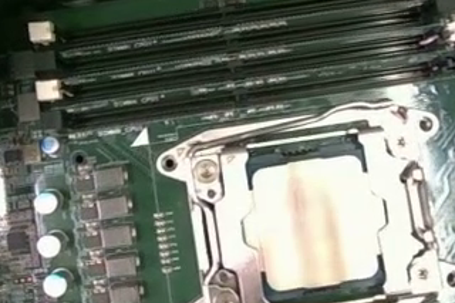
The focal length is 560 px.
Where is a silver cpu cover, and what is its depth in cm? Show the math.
Location: (307, 222)
Opposite edges: (194, 243), (426, 200)
Size in the image = √((426 - 194)² + (243 - 200)²) = 236 px
True size ≈ 8.4 cm
Depth = focal length · true size / size in the image = 560 · 8.4 / 236 = 19.9 cm
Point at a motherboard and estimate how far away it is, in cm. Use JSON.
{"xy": [108, 199], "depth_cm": 19.9}
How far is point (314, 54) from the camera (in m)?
0.204
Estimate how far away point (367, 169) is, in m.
0.198
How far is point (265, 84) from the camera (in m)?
0.204
